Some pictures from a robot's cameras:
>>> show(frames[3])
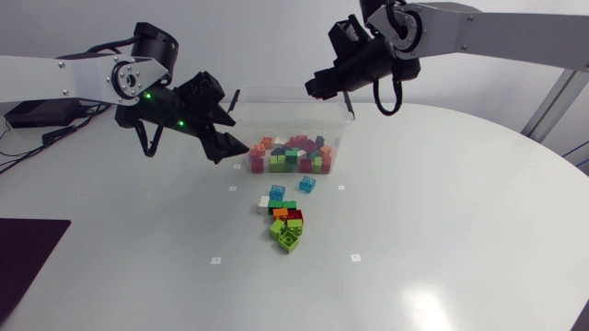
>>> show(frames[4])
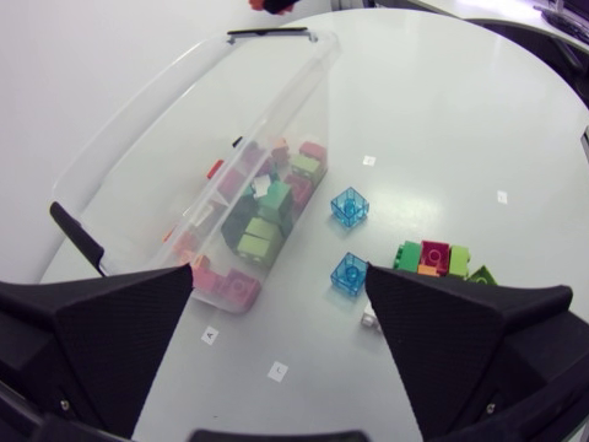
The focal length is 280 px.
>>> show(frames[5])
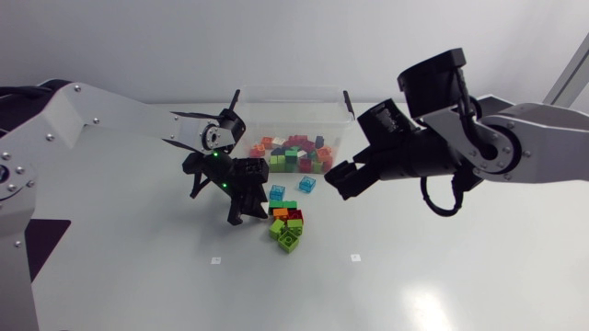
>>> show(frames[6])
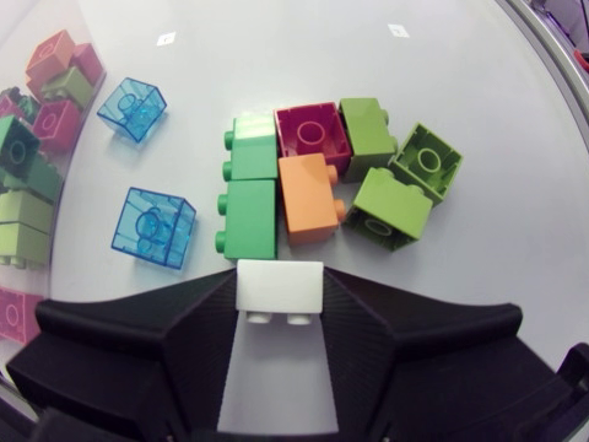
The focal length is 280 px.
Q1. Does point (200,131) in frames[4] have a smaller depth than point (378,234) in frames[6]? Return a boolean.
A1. False

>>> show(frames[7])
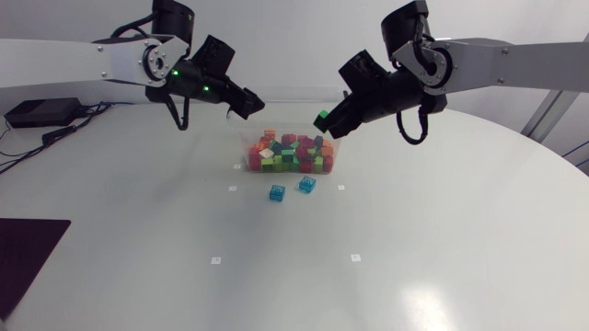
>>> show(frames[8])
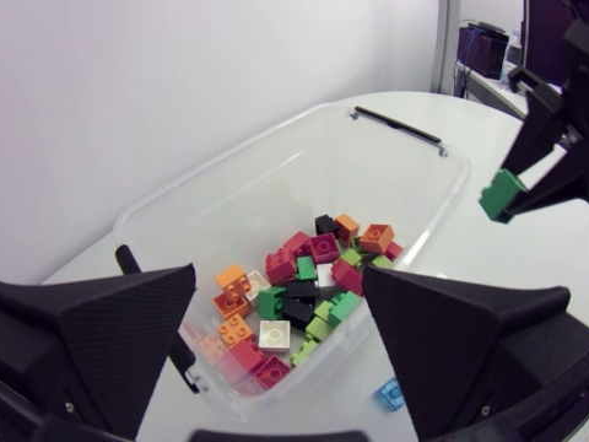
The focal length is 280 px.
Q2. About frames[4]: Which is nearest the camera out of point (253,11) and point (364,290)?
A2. Point (364,290)

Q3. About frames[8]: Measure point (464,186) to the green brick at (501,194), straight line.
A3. 6.6cm

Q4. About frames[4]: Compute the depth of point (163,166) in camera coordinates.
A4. 29.6cm

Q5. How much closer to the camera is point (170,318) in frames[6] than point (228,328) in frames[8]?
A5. 24.1cm

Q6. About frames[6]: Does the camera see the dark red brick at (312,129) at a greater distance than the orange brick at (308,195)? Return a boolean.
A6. True

